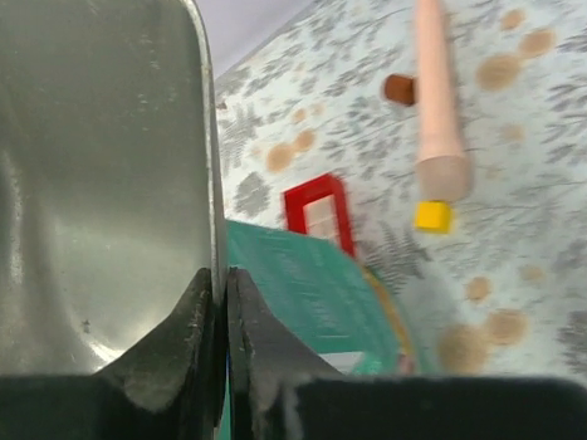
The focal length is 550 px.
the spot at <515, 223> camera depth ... 19.7in
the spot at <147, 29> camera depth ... 5.1in
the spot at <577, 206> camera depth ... 18.7in
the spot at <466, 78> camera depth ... 22.2in
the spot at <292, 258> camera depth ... 13.6in
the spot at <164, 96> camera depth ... 5.4in
